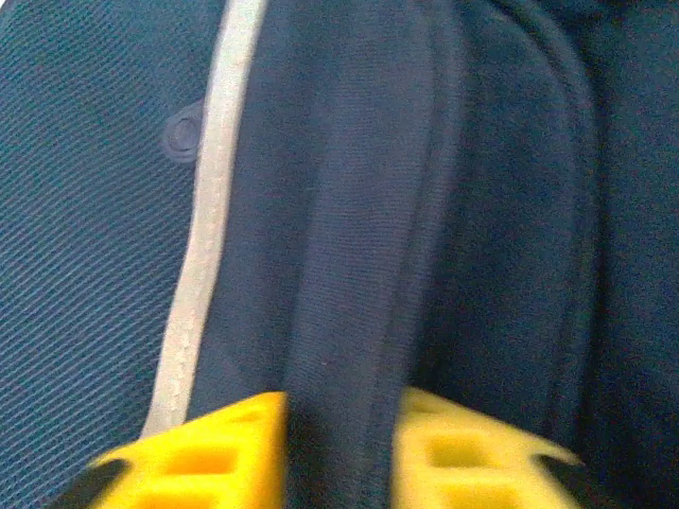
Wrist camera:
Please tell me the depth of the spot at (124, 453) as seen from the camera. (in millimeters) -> About 66 mm
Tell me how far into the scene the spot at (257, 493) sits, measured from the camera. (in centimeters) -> About 6 cm
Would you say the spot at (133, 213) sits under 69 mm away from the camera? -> No
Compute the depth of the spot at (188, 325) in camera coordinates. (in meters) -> About 0.11 m
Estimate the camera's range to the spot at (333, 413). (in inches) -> About 3 in
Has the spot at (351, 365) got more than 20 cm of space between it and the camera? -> No
